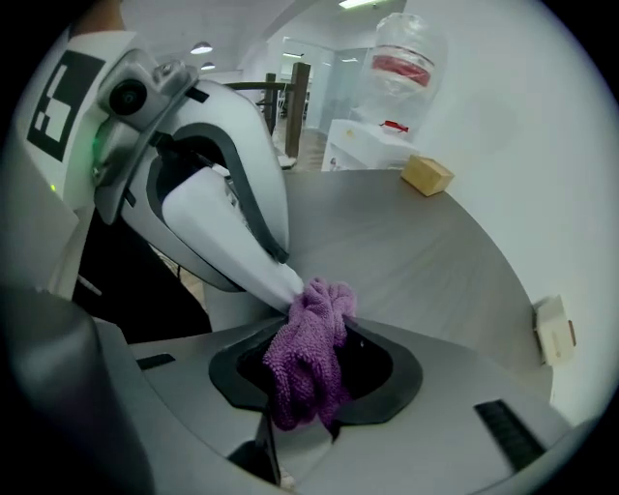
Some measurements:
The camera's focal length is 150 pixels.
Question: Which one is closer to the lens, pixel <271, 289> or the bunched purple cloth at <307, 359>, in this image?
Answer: The bunched purple cloth at <307, 359>.

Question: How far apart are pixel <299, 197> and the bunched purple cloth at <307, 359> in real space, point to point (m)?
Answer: Just about 0.245 m.

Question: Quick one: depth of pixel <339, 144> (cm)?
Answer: It's 51.3 cm away.

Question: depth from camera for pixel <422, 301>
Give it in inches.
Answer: Approximately 6.6 in.

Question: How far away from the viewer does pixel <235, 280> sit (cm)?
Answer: About 8.3 cm from the camera.

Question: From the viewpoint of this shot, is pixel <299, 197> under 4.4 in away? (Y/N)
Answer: N.

